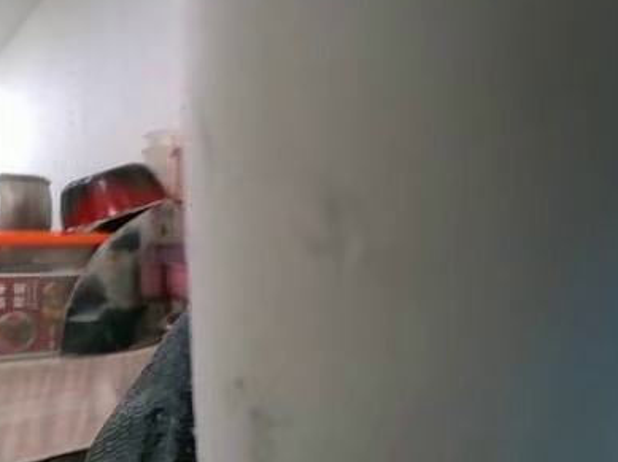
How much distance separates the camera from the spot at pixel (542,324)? 4.9 cm
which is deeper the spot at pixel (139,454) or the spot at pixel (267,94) the spot at pixel (139,454)
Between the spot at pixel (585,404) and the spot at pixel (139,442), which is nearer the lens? the spot at pixel (585,404)
